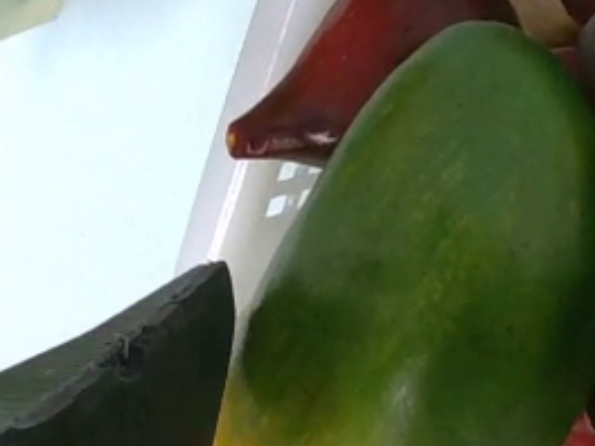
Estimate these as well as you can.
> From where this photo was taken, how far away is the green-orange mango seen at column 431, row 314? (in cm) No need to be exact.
The green-orange mango seen at column 431, row 314 is at a depth of 13 cm.
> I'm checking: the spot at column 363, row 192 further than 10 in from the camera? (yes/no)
no
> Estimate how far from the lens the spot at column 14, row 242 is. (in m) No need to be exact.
Relative to the camera, the spot at column 14, row 242 sits at a depth of 0.38 m.
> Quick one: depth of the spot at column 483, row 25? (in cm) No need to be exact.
The spot at column 483, row 25 appears at a camera distance of 15 cm.
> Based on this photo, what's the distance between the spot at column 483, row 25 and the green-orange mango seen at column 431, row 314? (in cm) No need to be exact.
The Euclidean distance from the spot at column 483, row 25 to the green-orange mango seen at column 431, row 314 measures 5 cm.
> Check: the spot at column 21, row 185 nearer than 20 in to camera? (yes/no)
yes
